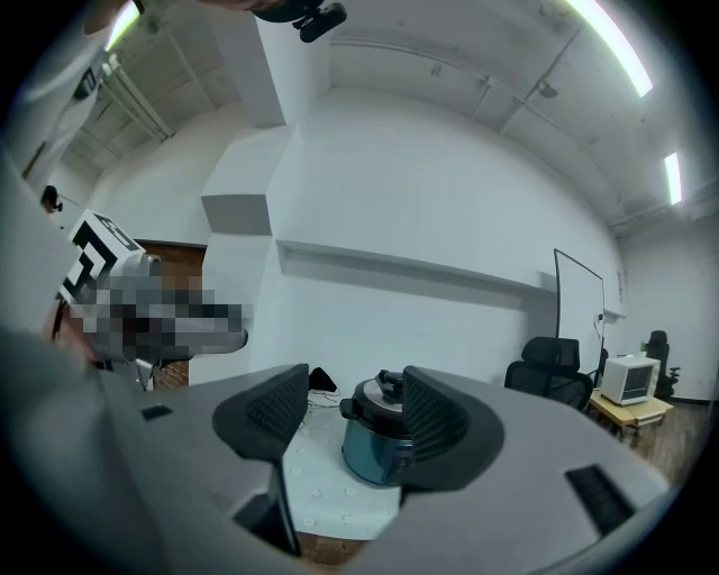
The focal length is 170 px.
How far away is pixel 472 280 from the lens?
3.179 ft

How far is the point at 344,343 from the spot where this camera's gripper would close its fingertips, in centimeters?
82.3

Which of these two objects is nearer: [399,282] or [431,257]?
[431,257]

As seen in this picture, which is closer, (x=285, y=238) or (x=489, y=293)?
(x=285, y=238)

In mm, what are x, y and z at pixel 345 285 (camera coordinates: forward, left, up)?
(928, 72, -11)

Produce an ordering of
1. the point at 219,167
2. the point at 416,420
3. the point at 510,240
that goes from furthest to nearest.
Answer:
the point at 510,240, the point at 219,167, the point at 416,420

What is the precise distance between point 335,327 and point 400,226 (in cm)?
63.0

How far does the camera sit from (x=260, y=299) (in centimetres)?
72.1

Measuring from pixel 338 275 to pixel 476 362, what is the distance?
3.353 ft

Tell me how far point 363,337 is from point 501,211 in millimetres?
1219

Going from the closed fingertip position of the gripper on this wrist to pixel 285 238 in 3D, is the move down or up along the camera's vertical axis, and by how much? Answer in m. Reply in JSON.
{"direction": "up", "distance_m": 0.276}

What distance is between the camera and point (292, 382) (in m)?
0.077

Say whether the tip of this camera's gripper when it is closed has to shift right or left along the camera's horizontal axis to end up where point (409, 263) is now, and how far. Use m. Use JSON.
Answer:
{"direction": "right", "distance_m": 0.277}

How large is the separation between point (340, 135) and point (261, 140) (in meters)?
0.513

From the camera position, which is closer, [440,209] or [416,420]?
[416,420]

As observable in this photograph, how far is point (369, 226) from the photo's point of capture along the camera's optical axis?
81.4 cm

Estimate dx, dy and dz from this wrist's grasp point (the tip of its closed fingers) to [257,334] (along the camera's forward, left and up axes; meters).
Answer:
(0.620, 0.475, -0.188)

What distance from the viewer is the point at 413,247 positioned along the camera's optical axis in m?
0.810

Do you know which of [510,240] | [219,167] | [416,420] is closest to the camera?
[416,420]

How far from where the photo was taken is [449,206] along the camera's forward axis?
2.841 ft

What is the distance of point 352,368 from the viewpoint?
2.828 feet

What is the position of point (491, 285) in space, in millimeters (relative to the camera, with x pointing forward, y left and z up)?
(971, -893, -13)

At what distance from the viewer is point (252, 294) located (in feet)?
2.331

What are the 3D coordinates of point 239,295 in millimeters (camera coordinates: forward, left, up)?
(707, 561, -57)

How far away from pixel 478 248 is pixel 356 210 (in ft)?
2.315

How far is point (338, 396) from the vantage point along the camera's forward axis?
748 mm

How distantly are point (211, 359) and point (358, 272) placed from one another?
2.981 feet
